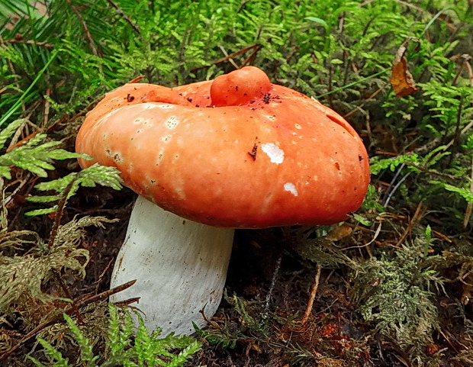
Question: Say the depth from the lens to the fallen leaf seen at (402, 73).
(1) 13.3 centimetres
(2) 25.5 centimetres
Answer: 2

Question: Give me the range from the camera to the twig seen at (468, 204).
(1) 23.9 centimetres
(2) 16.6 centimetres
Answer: 1

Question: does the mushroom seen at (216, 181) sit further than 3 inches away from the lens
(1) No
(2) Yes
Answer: 2

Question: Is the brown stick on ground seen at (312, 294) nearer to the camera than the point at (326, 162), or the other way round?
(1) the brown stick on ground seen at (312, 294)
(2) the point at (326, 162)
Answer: 2

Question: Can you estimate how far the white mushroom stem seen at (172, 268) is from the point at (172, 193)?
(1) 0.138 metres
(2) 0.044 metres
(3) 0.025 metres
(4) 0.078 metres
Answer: 2

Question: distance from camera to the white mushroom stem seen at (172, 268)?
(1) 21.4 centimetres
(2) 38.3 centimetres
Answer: 1

